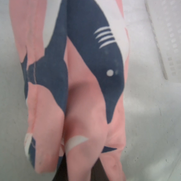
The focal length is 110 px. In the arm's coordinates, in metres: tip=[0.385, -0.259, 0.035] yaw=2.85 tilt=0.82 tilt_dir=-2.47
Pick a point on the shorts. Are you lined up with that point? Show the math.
Shorts: at (85, 73)
Where the gripper would land if lowered straight down: (65, 140)
Error right in the picture ≈ -0.013 m (measured parallel to the ground, though from here the point appears right of the landing spot)
Error up in the picture ≈ 0.053 m
Picture right, in the arm's axes = (cos(yaw), sin(yaw)) = (cos(2.85), sin(2.85)) = (-0.958, 0.287)
Picture up, in the arm's axes = (-sin(yaw), cos(yaw)) = (-0.287, -0.958)
Move = error right * picture right + error up * picture up = -0.013 * (-0.958, 0.287) + 0.053 * (-0.287, -0.958) = (-0.003, -0.055) m
Target = tip + move = (0.385, -0.259) + (-0.003, -0.055) = (0.382, -0.314) m
Distance to move = sqrt((-0.003)^2 + (-0.055)^2) = 0.055 m
Lined up (within 0.02 m)? 0.055 >= 0.02, so no
